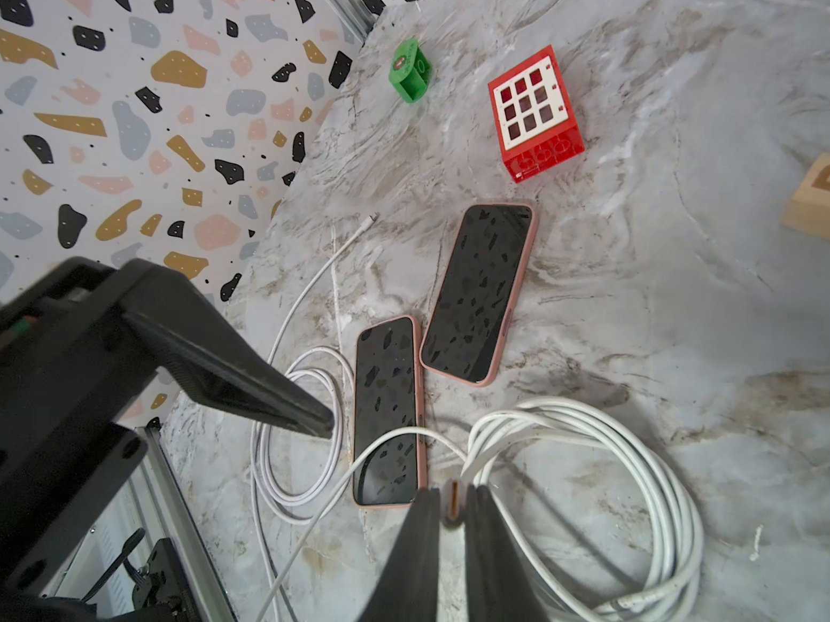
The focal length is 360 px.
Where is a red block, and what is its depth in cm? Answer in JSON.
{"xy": [534, 117], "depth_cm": 30.3}
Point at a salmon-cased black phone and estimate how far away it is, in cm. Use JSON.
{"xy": [388, 480], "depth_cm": 29.3}
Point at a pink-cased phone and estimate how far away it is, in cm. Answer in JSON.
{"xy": [534, 219], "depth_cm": 29.9}
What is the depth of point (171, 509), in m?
0.45
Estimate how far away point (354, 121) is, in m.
0.51
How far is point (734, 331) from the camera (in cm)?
21.6
